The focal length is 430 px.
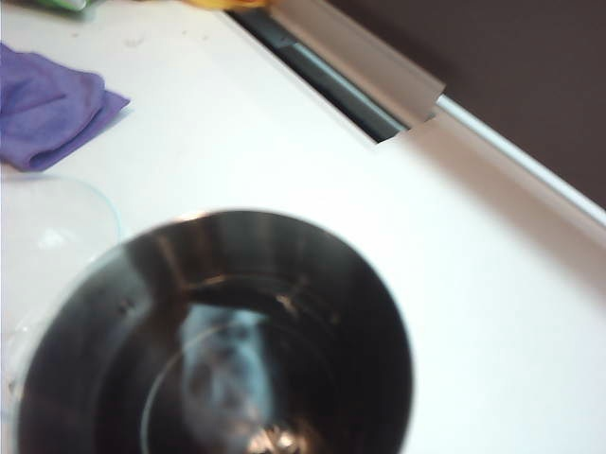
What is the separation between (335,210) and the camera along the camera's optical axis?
43.8 cm

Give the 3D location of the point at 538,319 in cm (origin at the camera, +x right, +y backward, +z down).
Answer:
(20.8, -39.2, 8.5)

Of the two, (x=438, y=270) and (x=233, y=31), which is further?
(x=233, y=31)

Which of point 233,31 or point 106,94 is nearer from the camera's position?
point 106,94

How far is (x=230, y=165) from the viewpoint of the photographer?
0.457m

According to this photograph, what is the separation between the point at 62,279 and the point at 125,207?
8.5 cm

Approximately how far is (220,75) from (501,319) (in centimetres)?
43.5

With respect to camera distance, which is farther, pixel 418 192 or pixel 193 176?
pixel 418 192

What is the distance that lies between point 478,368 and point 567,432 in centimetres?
7.6

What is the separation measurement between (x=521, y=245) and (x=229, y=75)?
15.95 inches

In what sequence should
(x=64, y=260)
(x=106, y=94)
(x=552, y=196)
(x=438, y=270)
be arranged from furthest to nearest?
(x=552, y=196) → (x=106, y=94) → (x=438, y=270) → (x=64, y=260)

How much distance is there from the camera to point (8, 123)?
419mm

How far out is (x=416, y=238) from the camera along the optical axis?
43.1 cm

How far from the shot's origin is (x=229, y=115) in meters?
0.510

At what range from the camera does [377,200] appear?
0.458m

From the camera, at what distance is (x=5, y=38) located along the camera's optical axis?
0.537 m

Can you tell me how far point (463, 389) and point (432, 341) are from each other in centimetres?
4.2

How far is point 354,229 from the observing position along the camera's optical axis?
0.426 metres

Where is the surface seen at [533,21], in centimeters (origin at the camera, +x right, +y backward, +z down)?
(22.9, -43.8, -20.8)

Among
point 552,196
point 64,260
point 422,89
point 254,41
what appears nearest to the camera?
point 64,260

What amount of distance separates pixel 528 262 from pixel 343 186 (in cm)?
20.2

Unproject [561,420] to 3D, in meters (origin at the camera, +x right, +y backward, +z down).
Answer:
(0.196, -0.334, 0.151)

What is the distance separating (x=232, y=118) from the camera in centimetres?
50.7
